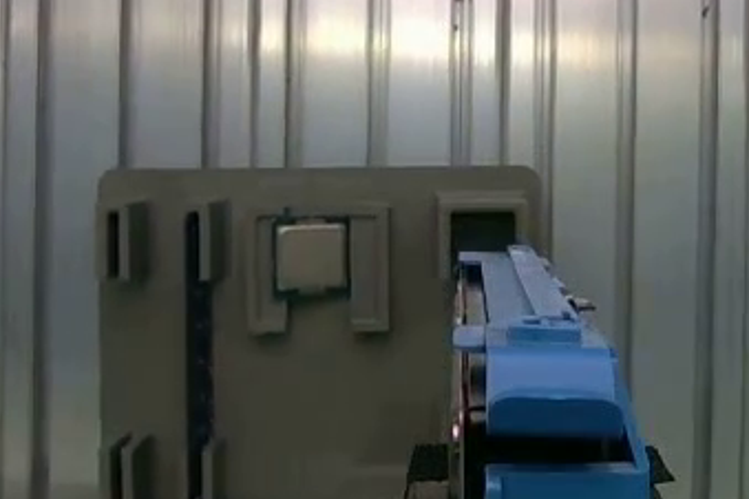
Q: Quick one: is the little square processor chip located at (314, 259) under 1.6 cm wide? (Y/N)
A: N
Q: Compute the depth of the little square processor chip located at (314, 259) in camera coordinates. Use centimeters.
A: 40.5 cm
